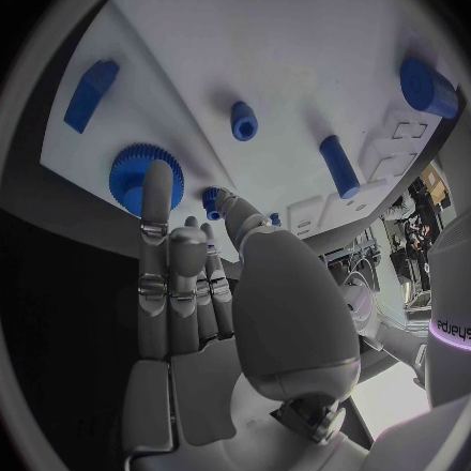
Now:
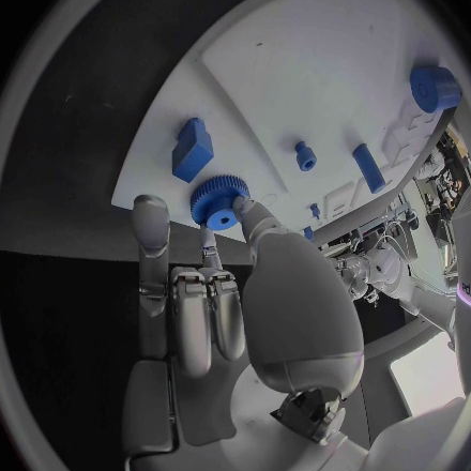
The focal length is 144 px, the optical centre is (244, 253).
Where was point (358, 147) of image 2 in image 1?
[326, 138]
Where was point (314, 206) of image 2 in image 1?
[274, 216]
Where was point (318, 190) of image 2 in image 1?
[278, 196]
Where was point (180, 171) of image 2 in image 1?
[71, 117]
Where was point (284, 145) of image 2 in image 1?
[214, 102]
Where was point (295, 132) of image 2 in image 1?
[230, 85]
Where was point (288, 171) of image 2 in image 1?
[227, 150]
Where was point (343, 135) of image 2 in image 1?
[306, 111]
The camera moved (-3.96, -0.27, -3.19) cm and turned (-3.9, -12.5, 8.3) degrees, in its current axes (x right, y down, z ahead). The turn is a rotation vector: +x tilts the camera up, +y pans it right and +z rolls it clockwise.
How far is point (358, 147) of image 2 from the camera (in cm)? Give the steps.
Match in image 1: (326, 138)
Lens distortion: too large to triangulate
Depth by eye ≈ 9.6 cm
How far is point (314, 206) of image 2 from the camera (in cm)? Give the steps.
Match in image 1: (274, 216)
Lens distortion: too large to triangulate
Depth by eye ≈ 21.8 cm
